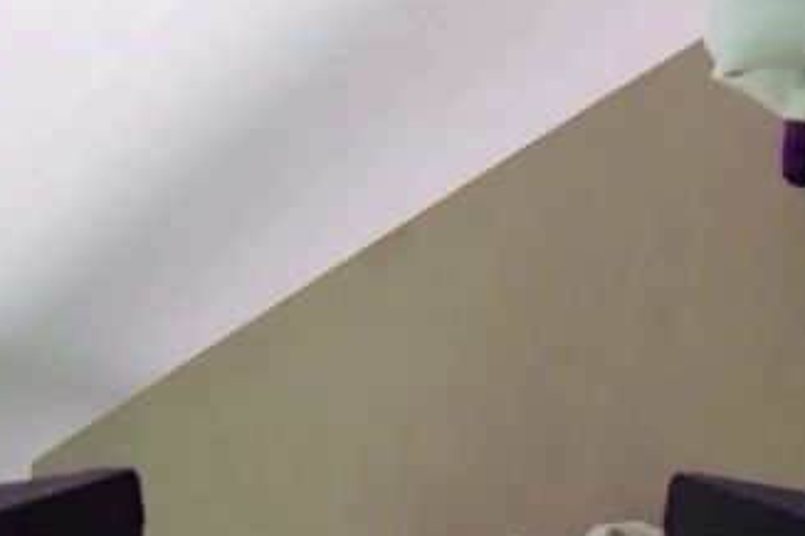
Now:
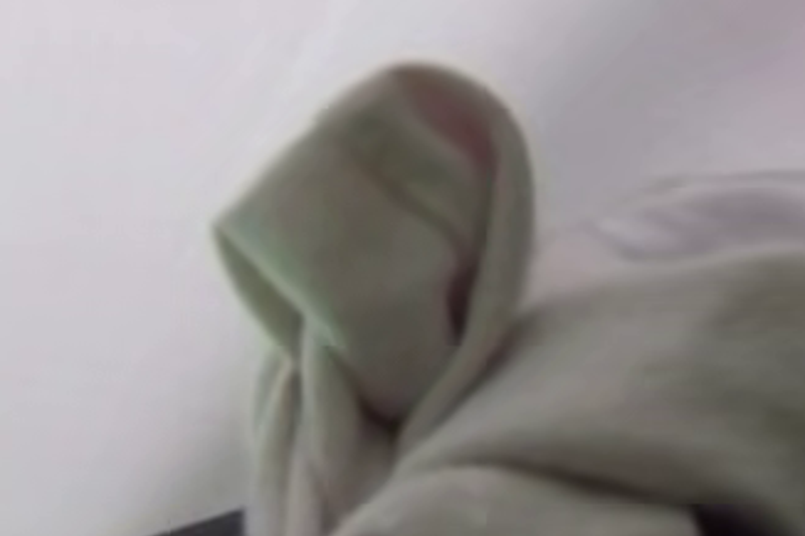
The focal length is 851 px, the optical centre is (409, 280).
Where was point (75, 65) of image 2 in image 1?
out of view
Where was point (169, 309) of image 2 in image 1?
out of view
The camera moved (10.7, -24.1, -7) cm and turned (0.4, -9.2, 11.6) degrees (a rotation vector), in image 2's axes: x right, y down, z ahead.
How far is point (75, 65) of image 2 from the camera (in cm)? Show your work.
In image 1: out of view, so can't triangulate
Depth ≈ 36.5 cm
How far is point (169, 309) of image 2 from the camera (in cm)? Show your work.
In image 1: out of view, so can't triangulate
Depth ≈ 50.6 cm
